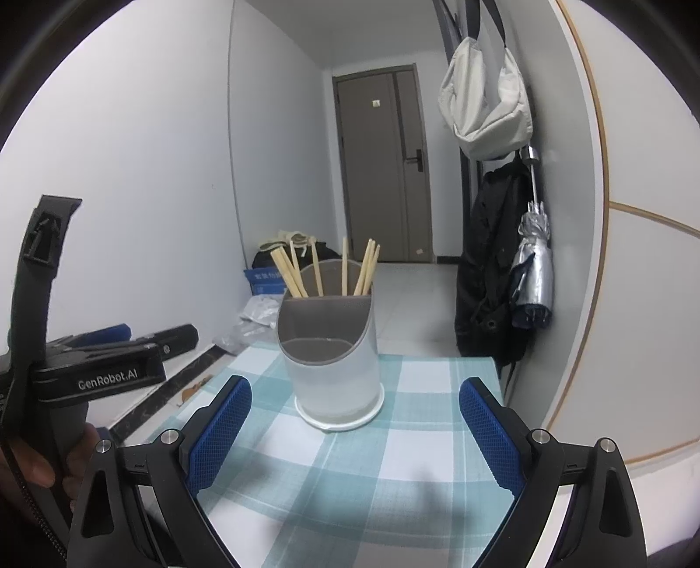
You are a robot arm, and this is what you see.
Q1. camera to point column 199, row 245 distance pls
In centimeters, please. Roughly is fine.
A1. approx. 108 centimeters

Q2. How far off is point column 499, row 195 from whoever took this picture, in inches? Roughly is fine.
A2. approx. 17 inches

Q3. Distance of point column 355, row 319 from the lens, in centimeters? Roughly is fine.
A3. approx. 29 centimeters

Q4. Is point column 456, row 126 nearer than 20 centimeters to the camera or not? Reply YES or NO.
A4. NO

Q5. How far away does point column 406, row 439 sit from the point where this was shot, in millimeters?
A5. approx. 269 millimeters

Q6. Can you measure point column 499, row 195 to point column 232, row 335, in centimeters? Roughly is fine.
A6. approx. 122 centimeters

